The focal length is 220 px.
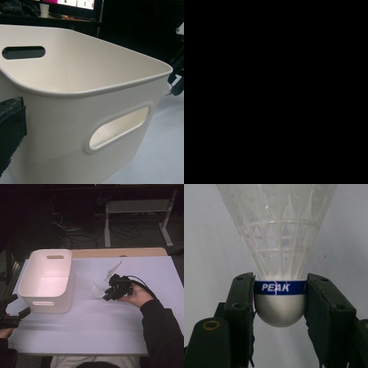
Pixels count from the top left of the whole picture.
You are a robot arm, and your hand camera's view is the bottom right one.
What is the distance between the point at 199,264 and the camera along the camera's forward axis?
17.6cm

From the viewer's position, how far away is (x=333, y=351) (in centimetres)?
7.5

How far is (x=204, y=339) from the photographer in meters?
0.06

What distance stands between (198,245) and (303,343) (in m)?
0.12

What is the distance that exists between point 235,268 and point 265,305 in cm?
9.0

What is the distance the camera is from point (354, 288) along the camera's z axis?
0.17 metres

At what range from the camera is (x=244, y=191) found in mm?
78

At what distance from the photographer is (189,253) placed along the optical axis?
179 mm

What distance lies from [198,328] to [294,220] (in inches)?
2.00

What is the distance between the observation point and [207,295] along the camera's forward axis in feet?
0.55

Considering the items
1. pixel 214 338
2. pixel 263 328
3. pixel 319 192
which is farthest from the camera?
pixel 263 328

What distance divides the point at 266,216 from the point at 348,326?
0.05m

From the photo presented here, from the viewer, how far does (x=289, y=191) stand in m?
0.08

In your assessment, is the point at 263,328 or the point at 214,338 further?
the point at 263,328

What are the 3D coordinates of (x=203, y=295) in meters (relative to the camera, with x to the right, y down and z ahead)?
(-0.058, 0.016, 0.167)

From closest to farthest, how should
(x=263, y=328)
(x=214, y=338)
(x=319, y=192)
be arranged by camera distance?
(x=214, y=338) < (x=319, y=192) < (x=263, y=328)

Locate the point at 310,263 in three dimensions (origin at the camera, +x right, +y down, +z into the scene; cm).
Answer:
(2.8, -1.1, 17.9)

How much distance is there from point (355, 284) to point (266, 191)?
0.402ft

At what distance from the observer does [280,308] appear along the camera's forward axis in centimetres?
9.0

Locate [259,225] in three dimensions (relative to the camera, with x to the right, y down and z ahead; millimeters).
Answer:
(-7, -19, 82)

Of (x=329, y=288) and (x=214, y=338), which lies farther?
(x=329, y=288)
